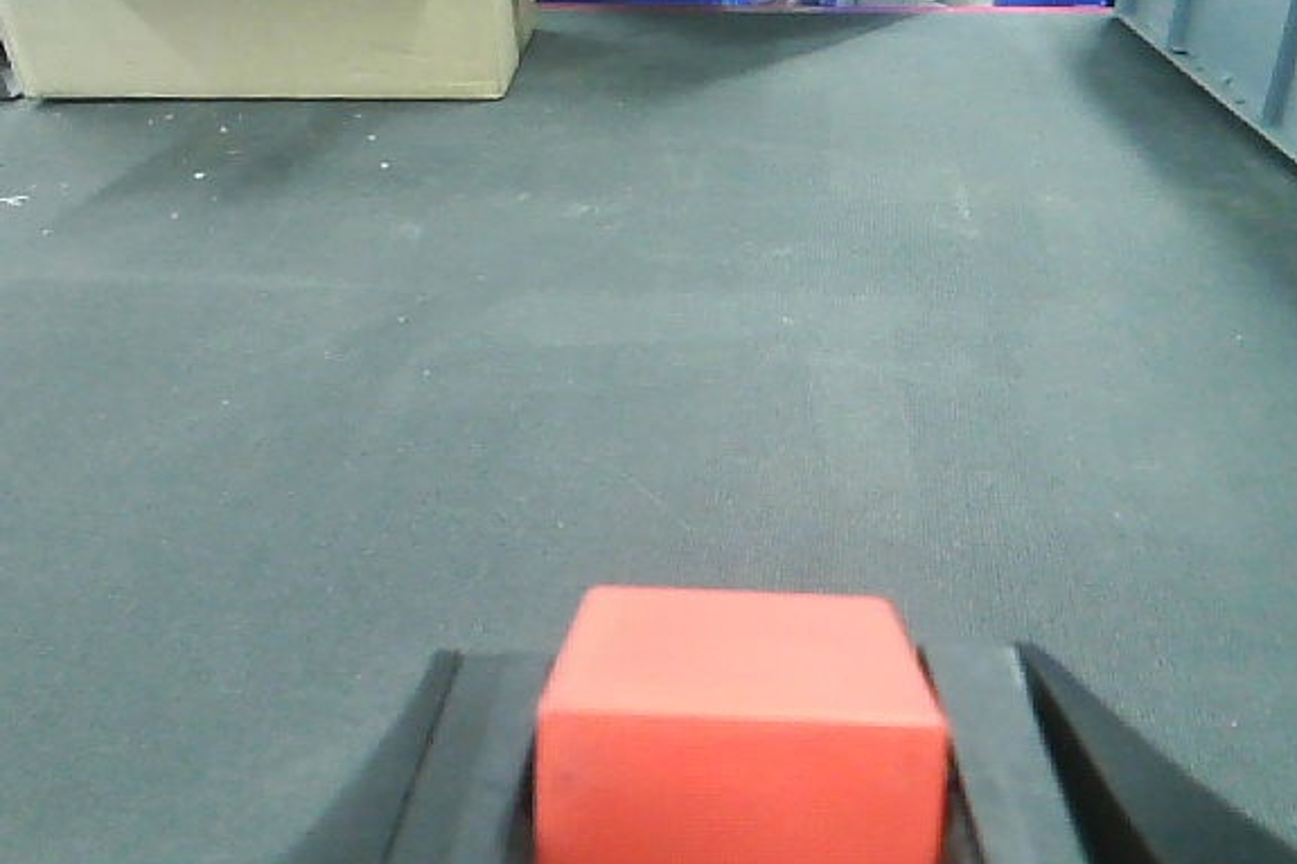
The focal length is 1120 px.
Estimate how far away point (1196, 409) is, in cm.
57.6
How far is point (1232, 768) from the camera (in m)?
0.389
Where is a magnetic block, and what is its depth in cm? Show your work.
Pixel: (745, 747)
Edges: (537, 792), (943, 792)
Size in the image = 943 - 537 = 406 px
True size ≈ 3.2 cm
Depth = focal length × true size / size in the image = 1120 × 3.2 / 406 = 8.8 cm
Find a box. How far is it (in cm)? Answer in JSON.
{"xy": [138, 5], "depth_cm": 96.9}
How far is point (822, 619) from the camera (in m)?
0.111
